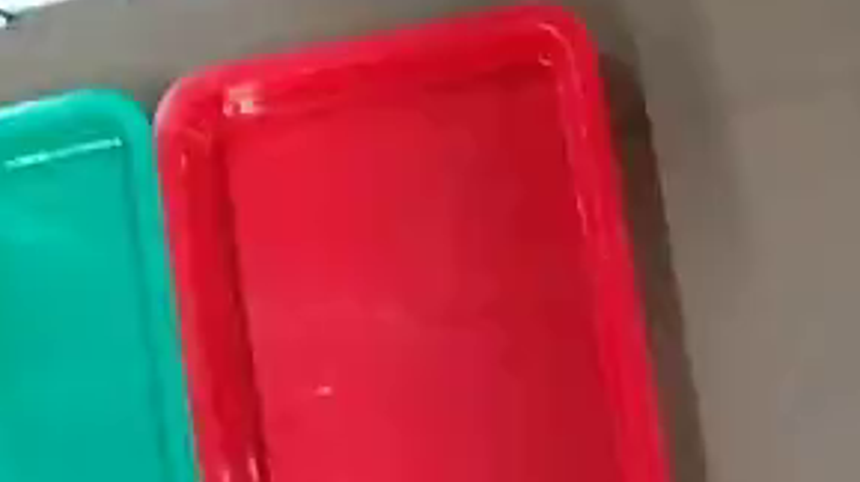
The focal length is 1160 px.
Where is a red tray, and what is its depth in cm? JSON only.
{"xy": [415, 349], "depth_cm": 67.8}
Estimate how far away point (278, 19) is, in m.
0.70
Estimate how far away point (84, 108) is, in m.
0.68
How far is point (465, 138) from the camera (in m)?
0.68
